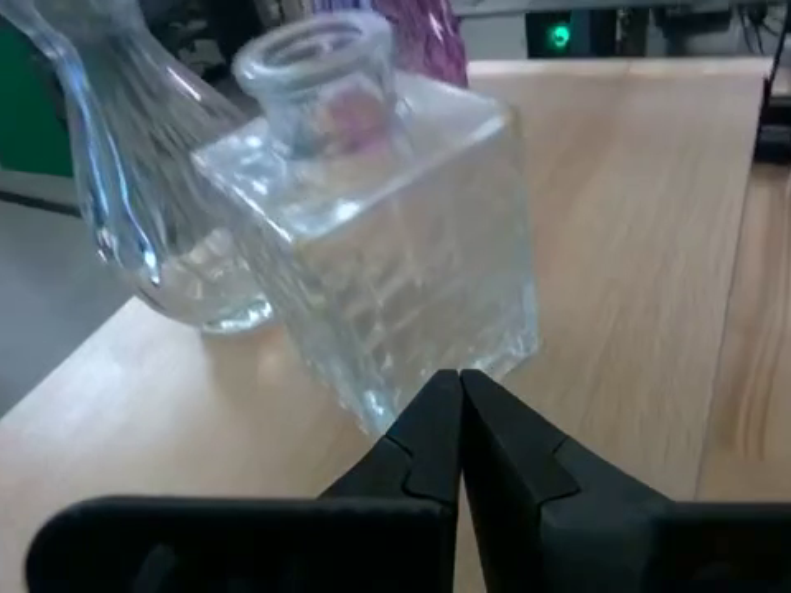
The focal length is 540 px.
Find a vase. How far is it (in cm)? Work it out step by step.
Pixel: (145, 112)
Endpoints: (74, 184), (240, 111)
Apparent span = √((240 - 74)² + (184 - 111)²) = 181 px
True span ≈ 4.9 cm
Depth = focal length · true span / apparent span = 540 · 4.9 / 181 = 14.6 cm
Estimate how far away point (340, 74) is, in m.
0.102
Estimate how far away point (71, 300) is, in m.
1.982
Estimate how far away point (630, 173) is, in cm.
19.3
